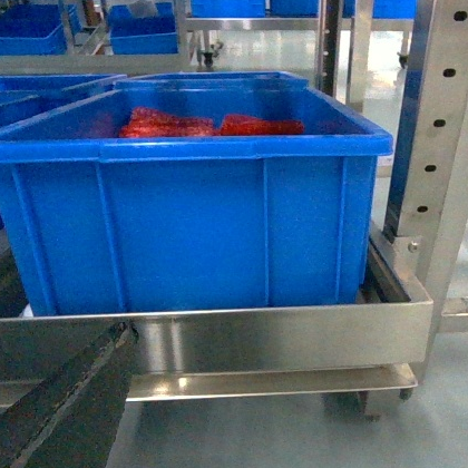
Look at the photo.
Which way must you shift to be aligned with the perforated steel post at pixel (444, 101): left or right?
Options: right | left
right
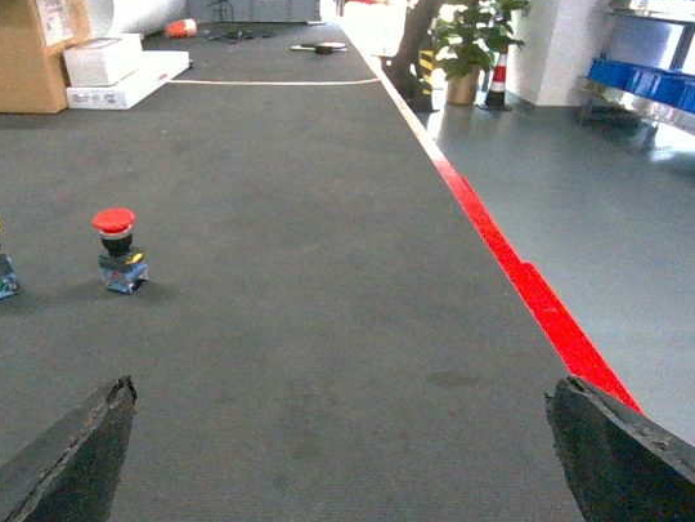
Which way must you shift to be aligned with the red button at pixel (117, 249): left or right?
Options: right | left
left
